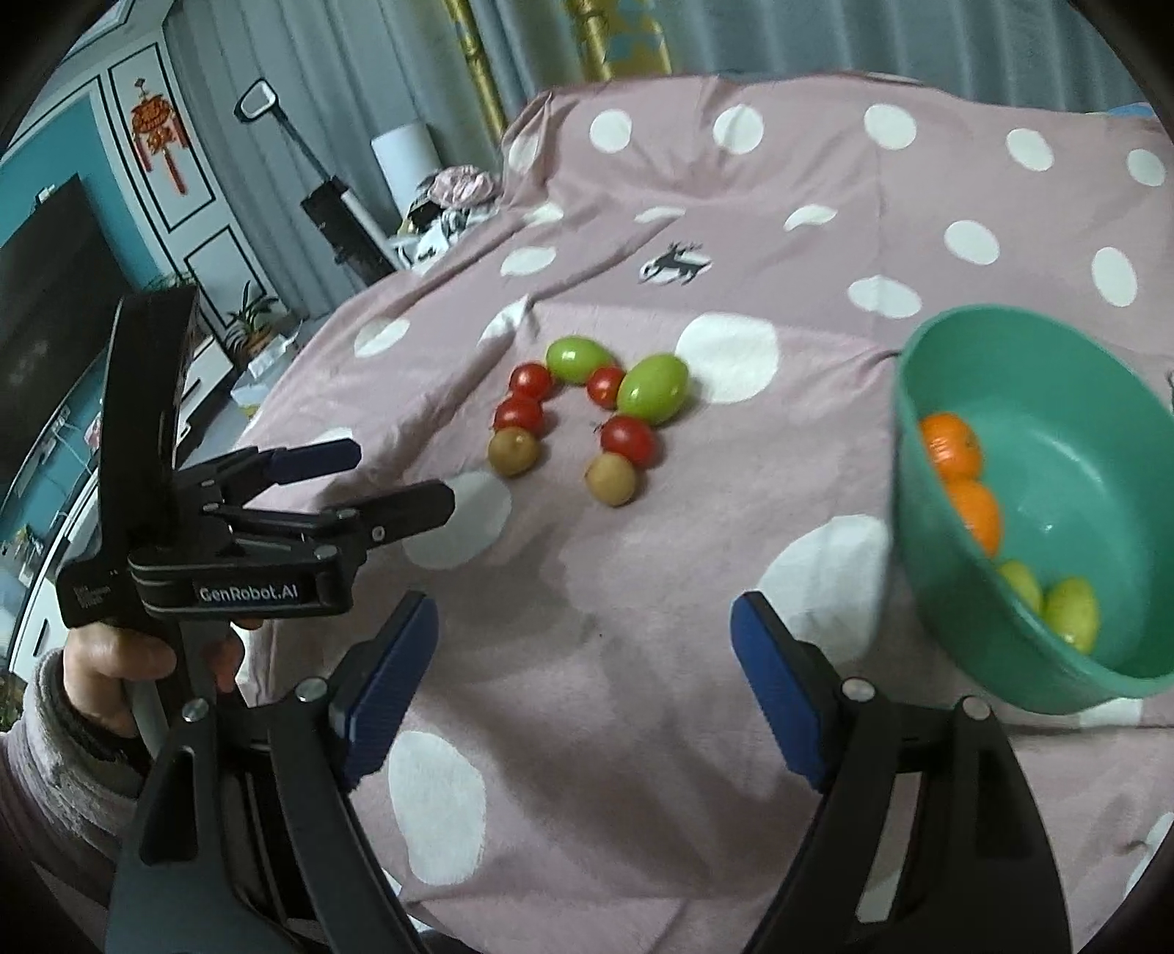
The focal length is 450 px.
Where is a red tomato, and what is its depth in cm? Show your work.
Pixel: (625, 435)
Edge pixels: (603, 426), (658, 453)
Span in pixels = √((658 - 603)² + (453 - 426)²) = 61 px
True span ≈ 3.3 cm
Depth = focal length · true span / span in pixels = 450 · 3.3 / 61 = 24.3 cm
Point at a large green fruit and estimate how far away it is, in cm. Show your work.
Pixel: (654, 389)
Edge pixels: (624, 376), (687, 398)
Span in pixels = √((687 - 624)² + (398 - 376)²) = 67 px
True span ≈ 3.7 cm
Depth = focal length · true span / span in pixels = 450 · 3.7 / 67 = 24.9 cm
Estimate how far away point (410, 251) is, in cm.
71.3
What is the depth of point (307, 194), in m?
1.29
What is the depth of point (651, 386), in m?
0.24
